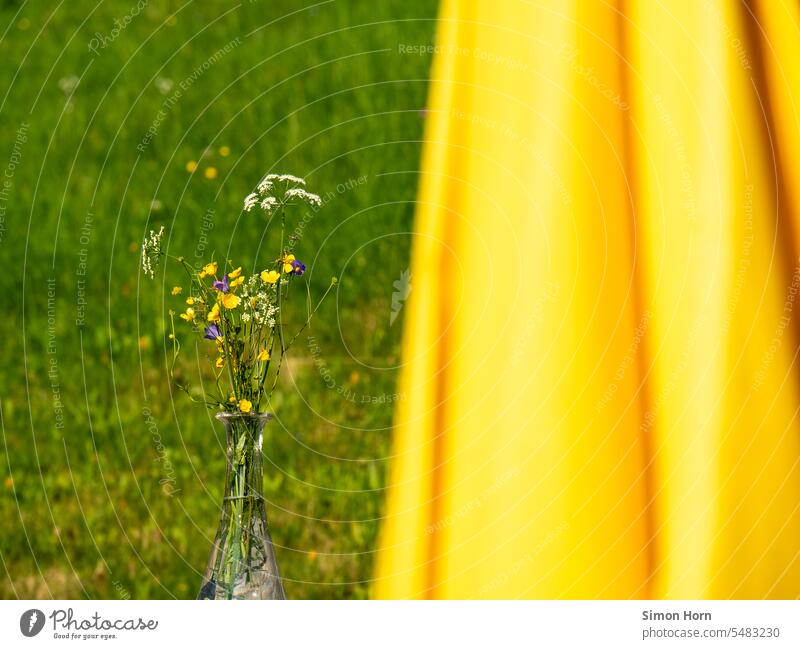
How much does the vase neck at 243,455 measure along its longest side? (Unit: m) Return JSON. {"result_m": 0.07}
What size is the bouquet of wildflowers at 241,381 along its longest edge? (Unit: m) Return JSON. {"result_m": 0.35}
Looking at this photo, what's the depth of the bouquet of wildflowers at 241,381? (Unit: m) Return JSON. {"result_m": 1.24}
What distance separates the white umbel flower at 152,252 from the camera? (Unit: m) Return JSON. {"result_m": 1.26}
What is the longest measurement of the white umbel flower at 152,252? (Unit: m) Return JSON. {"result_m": 0.05}
